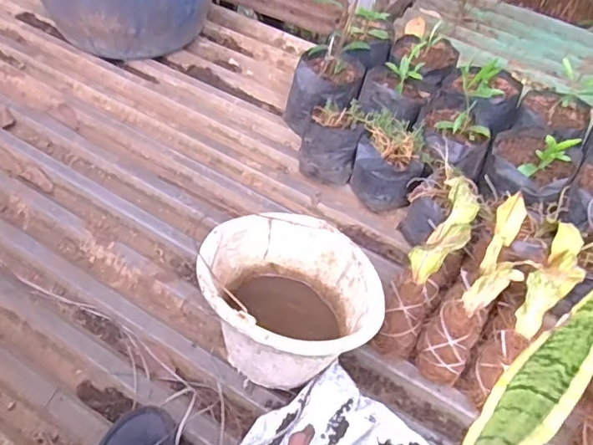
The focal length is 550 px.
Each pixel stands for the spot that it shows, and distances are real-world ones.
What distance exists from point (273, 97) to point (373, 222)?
1.428 ft

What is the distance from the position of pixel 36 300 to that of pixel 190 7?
75.3 centimetres

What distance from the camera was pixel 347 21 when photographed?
1.09 metres

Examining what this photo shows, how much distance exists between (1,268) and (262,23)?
37.55 inches

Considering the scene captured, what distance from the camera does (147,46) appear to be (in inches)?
50.72

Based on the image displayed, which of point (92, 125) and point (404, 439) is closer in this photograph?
point (404, 439)

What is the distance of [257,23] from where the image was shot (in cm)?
148.7

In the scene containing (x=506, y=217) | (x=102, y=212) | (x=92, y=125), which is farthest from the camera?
(x=92, y=125)

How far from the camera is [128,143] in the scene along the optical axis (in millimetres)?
1137

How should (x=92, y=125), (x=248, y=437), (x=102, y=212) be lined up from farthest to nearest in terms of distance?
(x=92, y=125) > (x=102, y=212) > (x=248, y=437)

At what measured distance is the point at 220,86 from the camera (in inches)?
51.84

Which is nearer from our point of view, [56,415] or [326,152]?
[56,415]

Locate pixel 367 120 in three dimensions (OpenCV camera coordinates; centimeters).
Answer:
(13.7, -19.6, 104.9)

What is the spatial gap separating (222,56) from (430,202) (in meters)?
0.73

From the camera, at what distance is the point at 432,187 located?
3.154 ft

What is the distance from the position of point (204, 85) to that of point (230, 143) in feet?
0.72

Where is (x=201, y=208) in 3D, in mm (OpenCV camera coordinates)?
(-176, -26, 1021)

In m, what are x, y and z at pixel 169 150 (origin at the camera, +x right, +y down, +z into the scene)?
(-0.262, -0.147, 1.128)

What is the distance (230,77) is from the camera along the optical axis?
4.391 feet

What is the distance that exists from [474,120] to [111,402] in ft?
2.66

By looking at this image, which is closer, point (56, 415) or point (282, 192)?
point (56, 415)

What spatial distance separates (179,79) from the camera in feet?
4.30

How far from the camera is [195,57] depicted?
1.37m
